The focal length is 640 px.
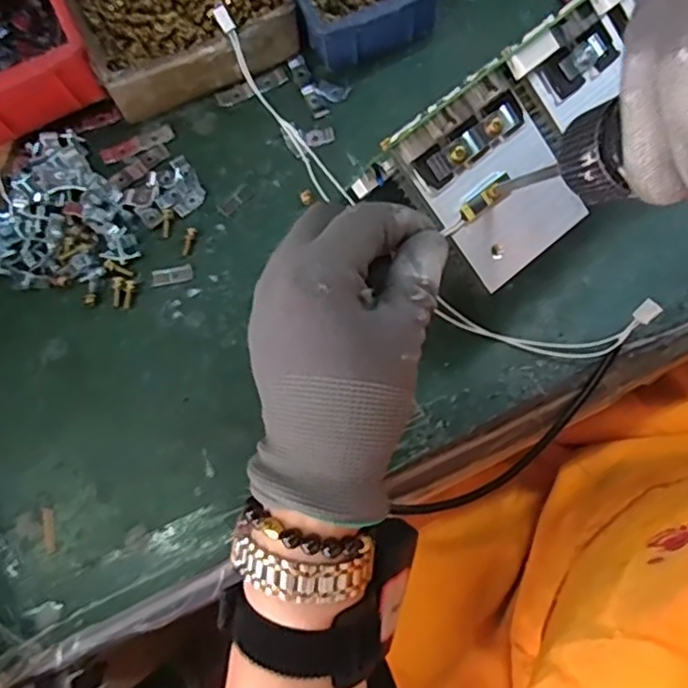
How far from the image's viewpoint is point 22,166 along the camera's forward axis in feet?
1.42

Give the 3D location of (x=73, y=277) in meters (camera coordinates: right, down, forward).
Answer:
(-0.169, -0.042, 0.418)

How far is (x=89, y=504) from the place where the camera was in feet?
1.28

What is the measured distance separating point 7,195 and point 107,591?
256 millimetres

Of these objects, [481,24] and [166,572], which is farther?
[481,24]

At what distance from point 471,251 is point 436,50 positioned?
213 millimetres

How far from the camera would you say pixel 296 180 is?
1.423 ft

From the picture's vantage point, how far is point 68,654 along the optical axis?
38.1cm

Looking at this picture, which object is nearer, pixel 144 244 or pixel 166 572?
pixel 166 572

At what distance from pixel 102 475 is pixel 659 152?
0.35 m

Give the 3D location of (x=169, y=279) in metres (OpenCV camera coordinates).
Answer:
(-0.111, -0.041, 0.421)

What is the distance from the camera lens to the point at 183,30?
0.44 meters

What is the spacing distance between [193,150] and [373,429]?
10.57 inches

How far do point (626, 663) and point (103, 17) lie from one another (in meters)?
0.48

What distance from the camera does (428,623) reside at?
1.521 ft

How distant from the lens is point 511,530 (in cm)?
48.6

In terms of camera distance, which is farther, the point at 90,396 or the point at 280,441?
the point at 90,396

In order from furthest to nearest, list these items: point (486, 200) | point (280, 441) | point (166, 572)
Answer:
1. point (166, 572)
2. point (486, 200)
3. point (280, 441)

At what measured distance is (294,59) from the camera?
1.475 feet

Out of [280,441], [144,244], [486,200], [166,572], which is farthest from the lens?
[144,244]

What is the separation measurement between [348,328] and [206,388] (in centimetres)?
17.6

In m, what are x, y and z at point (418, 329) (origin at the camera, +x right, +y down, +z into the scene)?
(0.032, -0.006, 0.271)

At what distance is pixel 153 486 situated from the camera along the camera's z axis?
15.37 inches
